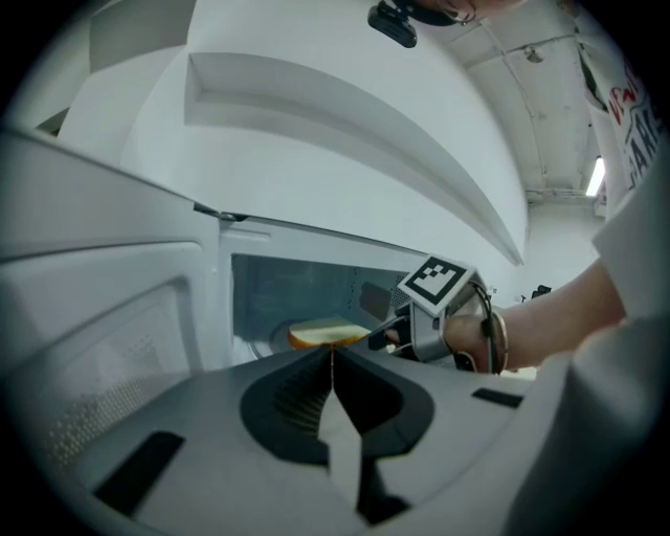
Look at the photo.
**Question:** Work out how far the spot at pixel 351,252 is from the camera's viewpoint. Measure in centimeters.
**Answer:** 16.4

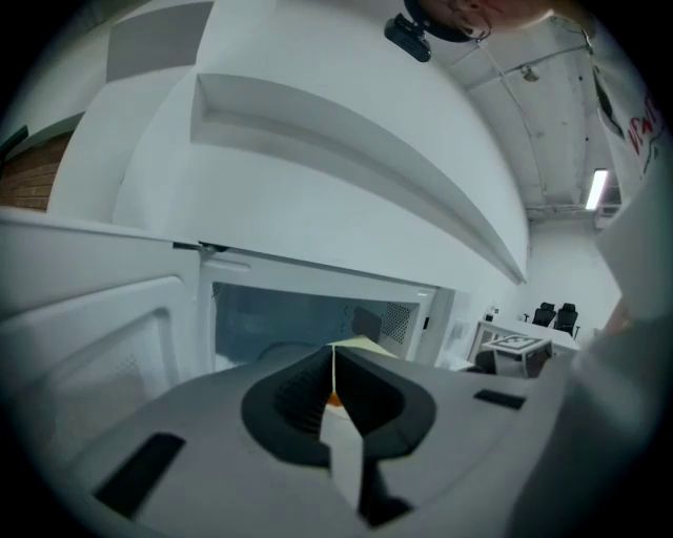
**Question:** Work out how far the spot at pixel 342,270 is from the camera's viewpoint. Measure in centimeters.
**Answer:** 16.8

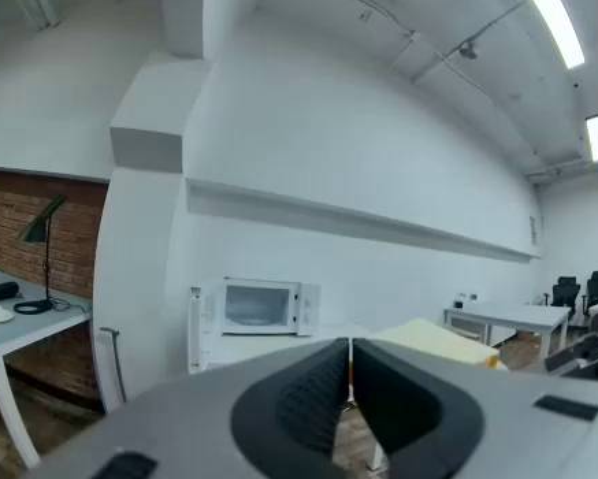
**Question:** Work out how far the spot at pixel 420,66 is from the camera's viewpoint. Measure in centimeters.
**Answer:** 144.3

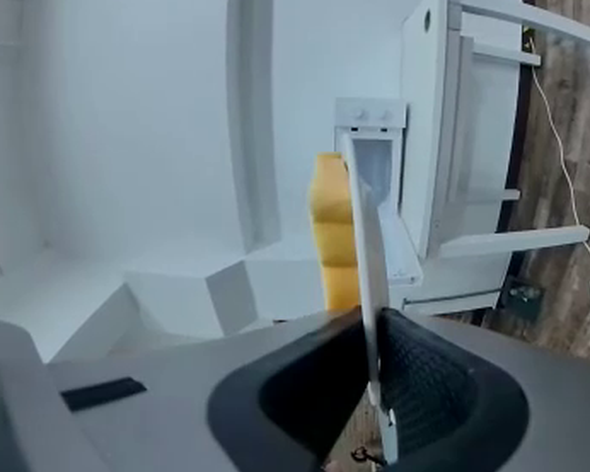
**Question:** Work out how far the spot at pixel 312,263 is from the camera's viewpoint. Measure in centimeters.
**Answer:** 127.1

